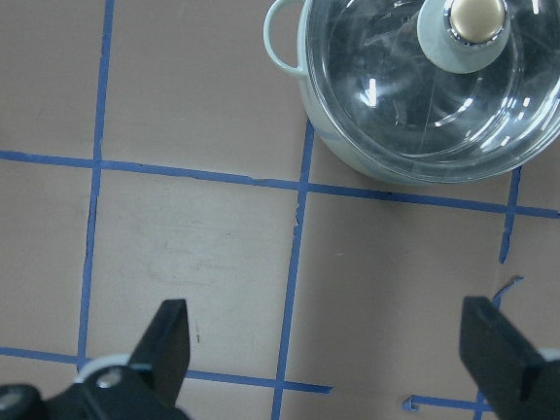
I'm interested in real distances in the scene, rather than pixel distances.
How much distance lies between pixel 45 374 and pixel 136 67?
38.0 cm

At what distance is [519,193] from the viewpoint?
0.511 meters

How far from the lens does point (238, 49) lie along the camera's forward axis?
50.7 cm

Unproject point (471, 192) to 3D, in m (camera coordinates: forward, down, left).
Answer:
(0.513, -0.019, -0.218)

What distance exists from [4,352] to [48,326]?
6.4cm

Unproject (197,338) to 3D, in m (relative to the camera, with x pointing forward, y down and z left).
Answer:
(0.543, 0.152, 0.097)

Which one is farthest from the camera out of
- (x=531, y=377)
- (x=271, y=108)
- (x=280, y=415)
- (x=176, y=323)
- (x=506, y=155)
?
(x=280, y=415)

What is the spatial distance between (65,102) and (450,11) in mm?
418

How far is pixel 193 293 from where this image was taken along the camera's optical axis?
0.538 metres

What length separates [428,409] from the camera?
1.774ft

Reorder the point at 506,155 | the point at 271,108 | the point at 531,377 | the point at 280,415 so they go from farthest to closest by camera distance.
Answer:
the point at 280,415, the point at 271,108, the point at 506,155, the point at 531,377

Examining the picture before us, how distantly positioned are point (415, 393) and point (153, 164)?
0.408 metres

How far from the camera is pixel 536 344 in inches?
20.79

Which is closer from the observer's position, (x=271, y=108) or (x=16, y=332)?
(x=271, y=108)

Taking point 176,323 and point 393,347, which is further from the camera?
point 393,347

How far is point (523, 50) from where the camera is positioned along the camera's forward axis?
39.2 centimetres

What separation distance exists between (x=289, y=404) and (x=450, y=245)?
26.8 cm

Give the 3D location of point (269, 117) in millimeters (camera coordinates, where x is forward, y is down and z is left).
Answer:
(513, -105, 12)

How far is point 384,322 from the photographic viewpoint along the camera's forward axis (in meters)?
0.532

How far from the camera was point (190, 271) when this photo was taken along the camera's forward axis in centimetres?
53.5

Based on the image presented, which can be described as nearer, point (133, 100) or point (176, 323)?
point (176, 323)

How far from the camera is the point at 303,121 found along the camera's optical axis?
20.16 inches

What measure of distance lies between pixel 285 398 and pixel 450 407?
19.7cm
